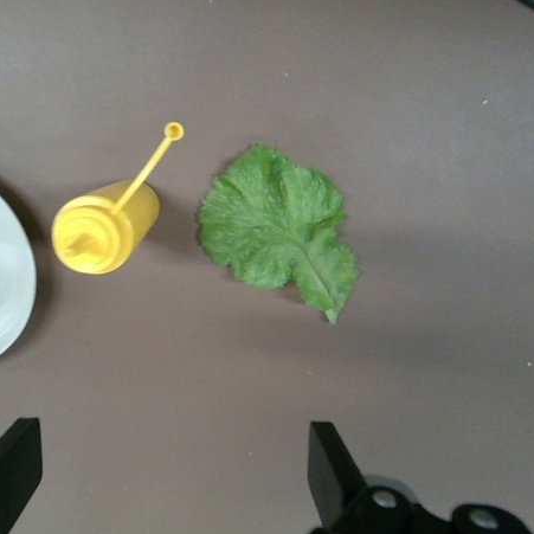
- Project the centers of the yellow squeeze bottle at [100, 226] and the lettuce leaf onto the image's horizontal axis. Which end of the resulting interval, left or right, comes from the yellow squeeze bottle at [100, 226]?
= left
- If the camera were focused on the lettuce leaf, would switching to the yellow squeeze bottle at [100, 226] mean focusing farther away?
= no
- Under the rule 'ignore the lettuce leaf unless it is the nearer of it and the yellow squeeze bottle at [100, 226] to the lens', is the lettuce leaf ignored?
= yes
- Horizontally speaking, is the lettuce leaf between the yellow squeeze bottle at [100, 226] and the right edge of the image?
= yes
